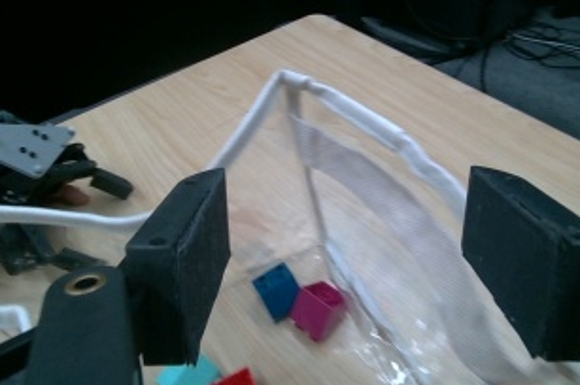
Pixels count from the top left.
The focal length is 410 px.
i wonder if the blue brick at (276,285) is wider than 1cm
yes
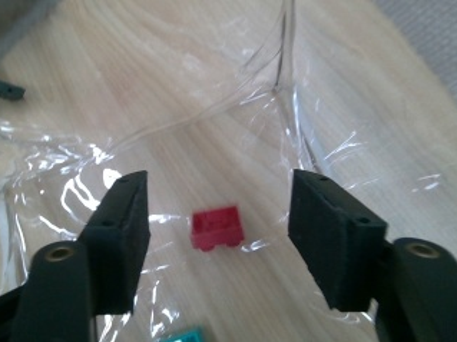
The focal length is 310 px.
i wonder if the red block at (215,226) is wider than 1cm
yes
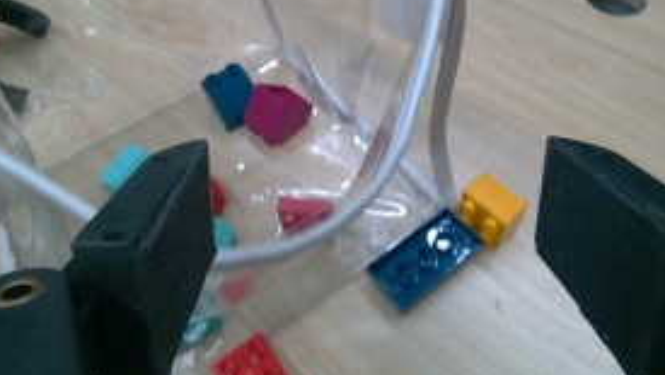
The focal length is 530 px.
i wonder if the yellow brick at (489,209) is wider than 1.4cm
yes
